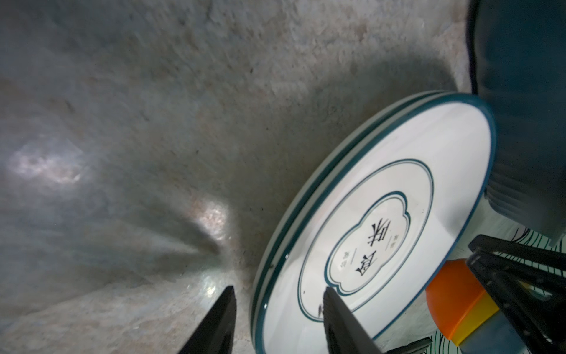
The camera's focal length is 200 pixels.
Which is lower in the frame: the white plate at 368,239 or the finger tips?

The finger tips.

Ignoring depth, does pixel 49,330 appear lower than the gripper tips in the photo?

Yes.

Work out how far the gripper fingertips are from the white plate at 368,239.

About 8 centimeters.

